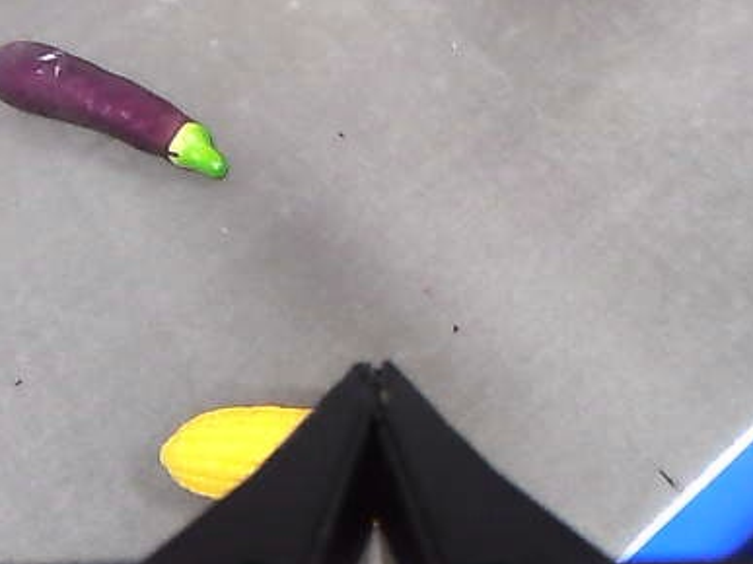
1. How far is the fingertip position from the eggplant near (94, 104), in cm? Digits only.
42.1
